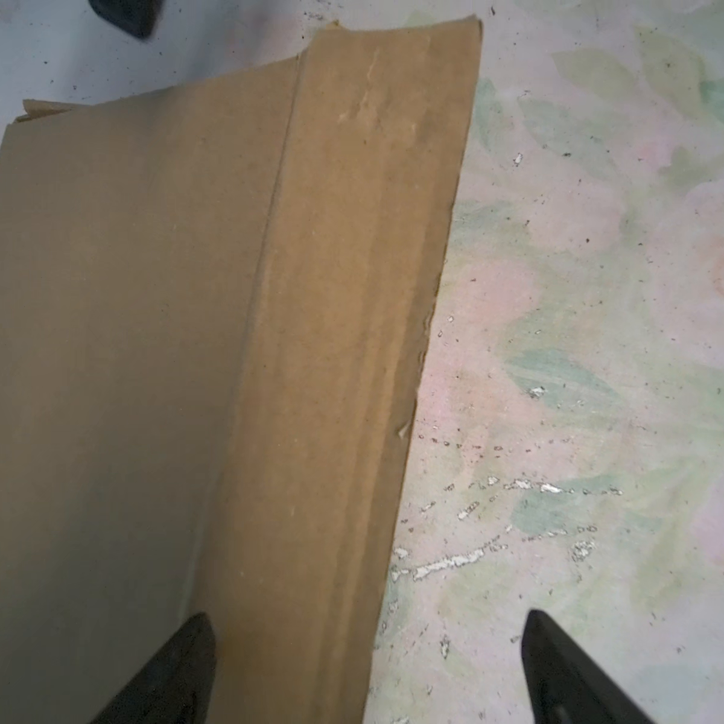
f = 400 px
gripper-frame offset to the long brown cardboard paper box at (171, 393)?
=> Left 0.056 meters / up 0.033 meters / forward 0.049 meters.
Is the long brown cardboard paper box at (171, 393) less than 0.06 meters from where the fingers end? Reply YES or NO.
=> NO.
